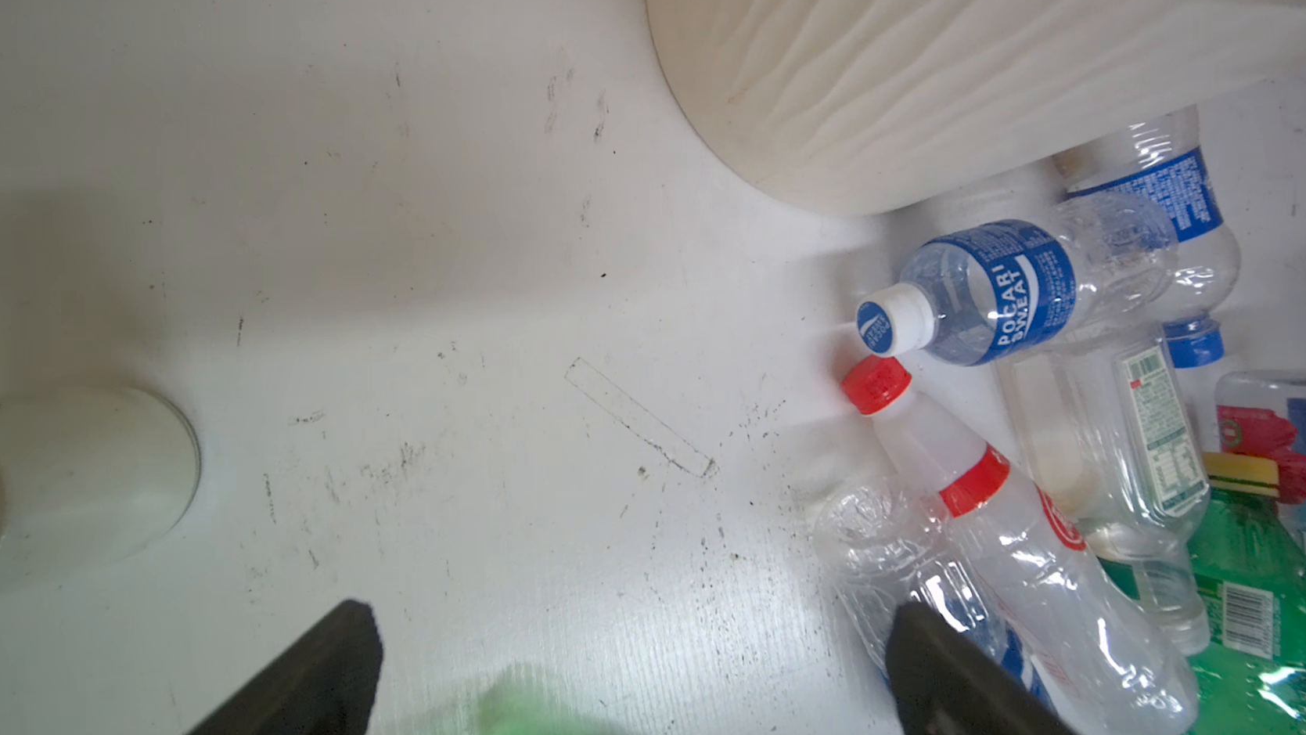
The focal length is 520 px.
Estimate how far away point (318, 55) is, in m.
0.239
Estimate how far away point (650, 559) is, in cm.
25.2
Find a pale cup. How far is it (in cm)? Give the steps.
Position in the image: (48, 491)
Edges: (24, 396), (48, 578)
Size in the image = √((48 - 24)² + (578 - 396)²) = 184 px
Real size ≈ 5.2 cm
Depth = focal length × real size / size in the image = 520 × 5.2 / 184 = 14.7 cm
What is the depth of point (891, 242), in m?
0.296
